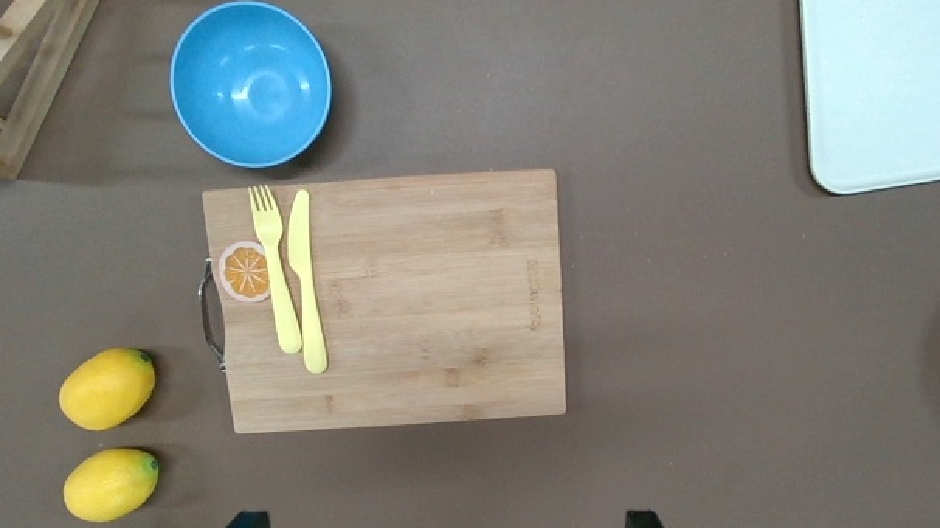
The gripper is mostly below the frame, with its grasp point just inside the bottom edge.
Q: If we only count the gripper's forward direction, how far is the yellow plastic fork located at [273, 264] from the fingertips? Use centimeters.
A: about 39.8cm
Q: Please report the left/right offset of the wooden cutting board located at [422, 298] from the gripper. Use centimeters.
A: left: 5.2cm
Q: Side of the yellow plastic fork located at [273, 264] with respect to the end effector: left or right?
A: left
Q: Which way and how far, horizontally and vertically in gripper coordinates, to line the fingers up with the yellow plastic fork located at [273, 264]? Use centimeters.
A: left: 18.8cm, up: 5.8cm
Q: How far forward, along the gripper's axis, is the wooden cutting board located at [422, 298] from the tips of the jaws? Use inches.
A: about 16.1in
